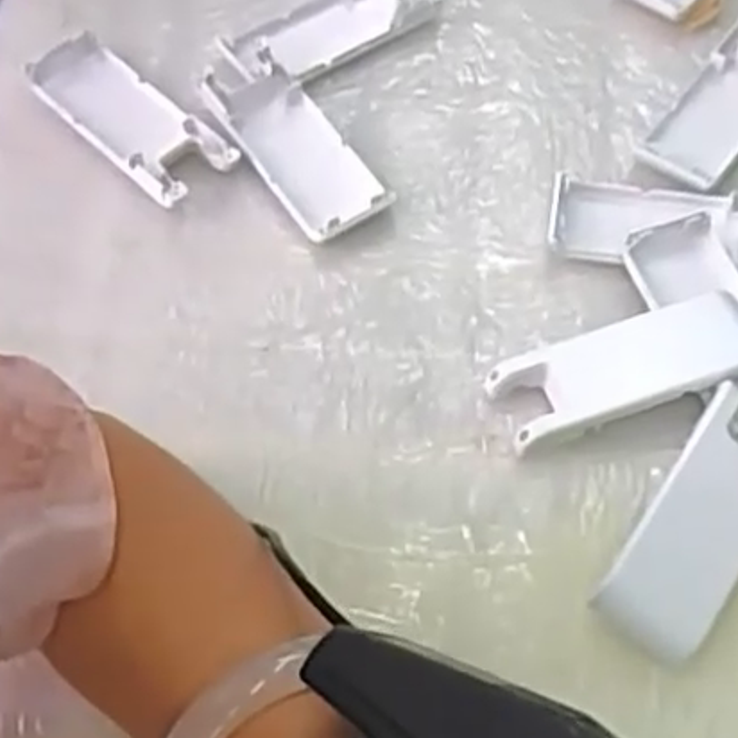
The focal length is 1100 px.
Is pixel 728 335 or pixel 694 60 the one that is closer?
pixel 728 335

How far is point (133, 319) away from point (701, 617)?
249mm

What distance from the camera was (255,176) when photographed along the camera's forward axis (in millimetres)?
485

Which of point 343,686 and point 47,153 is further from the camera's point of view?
point 47,153

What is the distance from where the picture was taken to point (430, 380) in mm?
427

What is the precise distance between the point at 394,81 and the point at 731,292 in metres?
0.189

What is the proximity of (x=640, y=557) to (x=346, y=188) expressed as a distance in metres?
0.204

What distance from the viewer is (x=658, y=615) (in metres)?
0.357

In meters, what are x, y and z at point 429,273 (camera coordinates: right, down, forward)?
(0.025, -0.038, 0.457)

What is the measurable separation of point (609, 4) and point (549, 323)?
0.195 meters

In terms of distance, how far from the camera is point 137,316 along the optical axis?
0.455 m

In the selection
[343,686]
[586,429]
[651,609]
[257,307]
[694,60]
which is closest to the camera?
[343,686]

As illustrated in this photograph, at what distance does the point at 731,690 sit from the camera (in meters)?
0.356

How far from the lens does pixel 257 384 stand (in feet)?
1.404

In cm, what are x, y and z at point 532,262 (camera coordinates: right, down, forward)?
(6.8, -4.3, 45.6)

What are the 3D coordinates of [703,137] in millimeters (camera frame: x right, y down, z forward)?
(147, -101, 491)

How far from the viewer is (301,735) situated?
255 millimetres

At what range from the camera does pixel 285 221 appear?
1.557 feet

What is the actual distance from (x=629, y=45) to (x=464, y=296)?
0.563 ft

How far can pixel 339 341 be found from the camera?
1.453 ft

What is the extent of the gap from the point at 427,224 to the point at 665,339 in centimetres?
11.5

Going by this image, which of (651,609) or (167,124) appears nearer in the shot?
(651,609)

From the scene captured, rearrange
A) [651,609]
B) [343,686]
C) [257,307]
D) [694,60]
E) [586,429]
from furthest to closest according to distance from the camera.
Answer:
1. [694,60]
2. [257,307]
3. [586,429]
4. [651,609]
5. [343,686]
